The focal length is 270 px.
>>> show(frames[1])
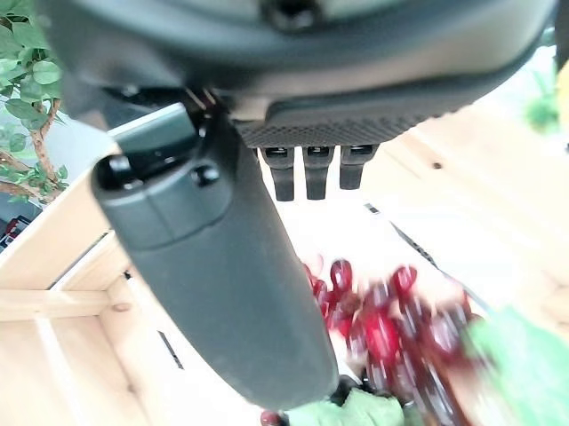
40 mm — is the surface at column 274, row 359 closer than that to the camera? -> no
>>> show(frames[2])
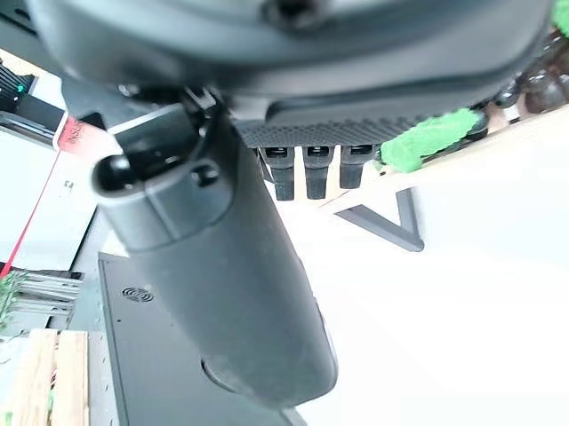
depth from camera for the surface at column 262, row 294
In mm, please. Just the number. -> 67
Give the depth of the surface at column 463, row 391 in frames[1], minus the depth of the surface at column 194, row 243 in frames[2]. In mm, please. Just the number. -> 149
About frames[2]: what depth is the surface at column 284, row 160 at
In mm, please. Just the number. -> 138
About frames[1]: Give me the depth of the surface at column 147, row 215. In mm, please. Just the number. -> 52
